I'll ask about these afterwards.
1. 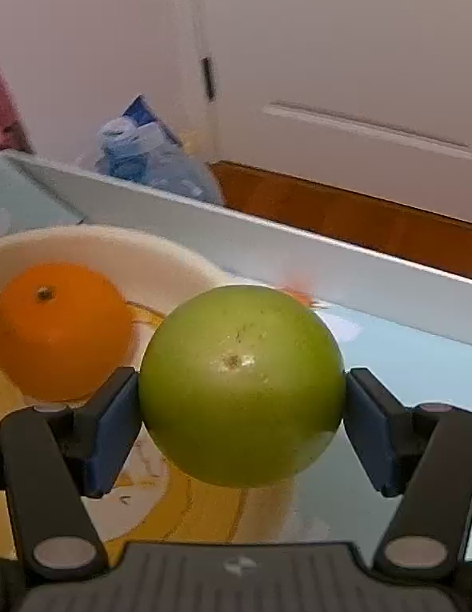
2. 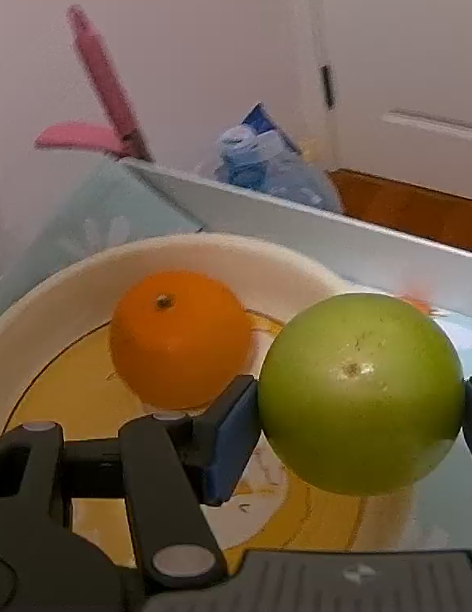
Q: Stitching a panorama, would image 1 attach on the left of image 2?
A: No.
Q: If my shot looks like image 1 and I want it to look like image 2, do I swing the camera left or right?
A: Left.
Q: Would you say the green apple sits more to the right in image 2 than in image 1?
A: Yes.
